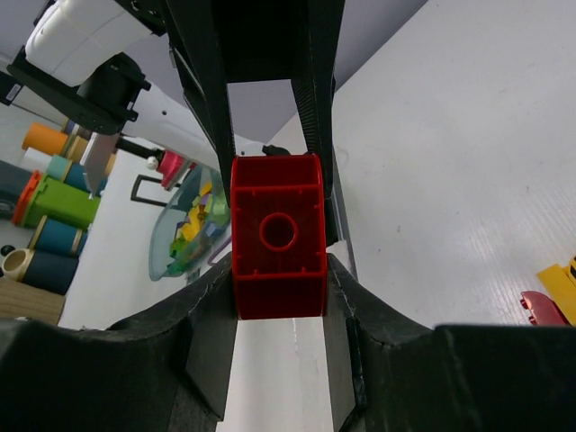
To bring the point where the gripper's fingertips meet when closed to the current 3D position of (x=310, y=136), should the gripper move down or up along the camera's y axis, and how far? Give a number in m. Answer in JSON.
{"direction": "up", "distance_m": 0.051}

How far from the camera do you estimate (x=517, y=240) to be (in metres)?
0.355

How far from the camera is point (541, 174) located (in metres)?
0.361

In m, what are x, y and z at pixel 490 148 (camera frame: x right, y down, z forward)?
(0.231, -0.078, 0.417)

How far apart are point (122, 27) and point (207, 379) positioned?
311 mm

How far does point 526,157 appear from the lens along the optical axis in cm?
38.0

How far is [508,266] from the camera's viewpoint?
353mm

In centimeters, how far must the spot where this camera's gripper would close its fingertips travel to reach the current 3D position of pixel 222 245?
76.3

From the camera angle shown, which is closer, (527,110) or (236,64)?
(236,64)

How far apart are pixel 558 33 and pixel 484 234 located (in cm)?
25.0

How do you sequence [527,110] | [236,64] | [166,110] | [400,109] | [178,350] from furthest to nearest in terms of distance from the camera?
1. [400,109]
2. [166,110]
3. [527,110]
4. [236,64]
5. [178,350]

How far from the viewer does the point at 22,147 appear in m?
2.373

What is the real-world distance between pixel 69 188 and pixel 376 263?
2452 millimetres

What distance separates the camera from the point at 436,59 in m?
0.546

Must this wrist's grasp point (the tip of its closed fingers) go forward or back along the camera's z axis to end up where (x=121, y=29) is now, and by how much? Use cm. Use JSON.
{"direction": "forward", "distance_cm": 14.7}

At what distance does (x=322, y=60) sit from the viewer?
0.130 meters

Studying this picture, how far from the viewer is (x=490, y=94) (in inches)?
17.53

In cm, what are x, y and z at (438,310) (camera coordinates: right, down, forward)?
(16.1, 10.8, 39.4)

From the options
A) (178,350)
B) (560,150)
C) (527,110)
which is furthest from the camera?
(527,110)

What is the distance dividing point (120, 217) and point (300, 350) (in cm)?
188.4

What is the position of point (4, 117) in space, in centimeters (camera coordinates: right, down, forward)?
(-210.2, -70.2, 253.1)

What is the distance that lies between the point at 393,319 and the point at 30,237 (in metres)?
2.746

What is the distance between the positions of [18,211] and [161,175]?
966 mm

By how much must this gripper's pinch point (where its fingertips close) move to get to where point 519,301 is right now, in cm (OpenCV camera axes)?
(22.0, 6.5, 18.5)

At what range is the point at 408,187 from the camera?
1.635ft

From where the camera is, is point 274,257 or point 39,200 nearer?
point 274,257
